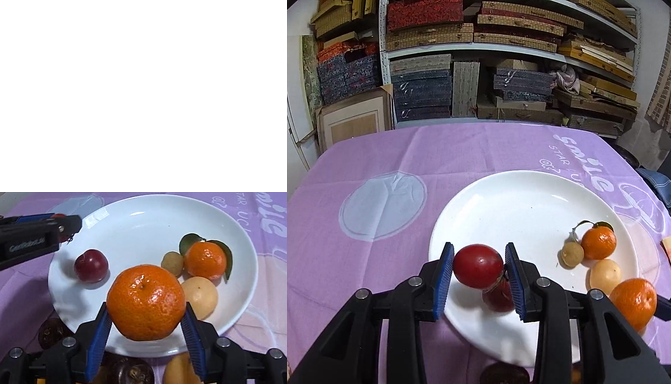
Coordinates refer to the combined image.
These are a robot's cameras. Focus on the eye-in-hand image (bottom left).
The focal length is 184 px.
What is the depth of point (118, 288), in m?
0.099
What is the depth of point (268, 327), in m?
0.162
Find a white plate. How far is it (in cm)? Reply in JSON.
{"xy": [148, 220], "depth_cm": 29.8}
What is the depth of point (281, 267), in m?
0.215
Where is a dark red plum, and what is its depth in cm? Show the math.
Location: (91, 266)
Edge pixels: (77, 277), (106, 257)
Size in pixels = √((106 - 77)² + (277 - 257)²) = 35 px
Actual size ≈ 4.1 cm
Distance = focal length × actual size / size in pixels = 184 × 4.1 / 35 = 21.6 cm
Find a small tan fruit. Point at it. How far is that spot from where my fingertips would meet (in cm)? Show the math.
Where the fingertips would meet: pixel (147, 312), depth ≈ 12.9 cm
Small tan fruit: pixel (172, 262), depth ≈ 20.5 cm
Forward = object depth - fingertip depth = 20.5 - 12.9 = 7.6 cm
Right of the fingertips ≈ 2.9 cm
Down from the fingertips ≈ -3.5 cm
Distance = √(forward² + right² + down²) = √(7.6² + 2.9² + (-3.5)²) = 8.9 cm
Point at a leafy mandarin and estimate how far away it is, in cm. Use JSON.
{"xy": [205, 261], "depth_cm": 18.0}
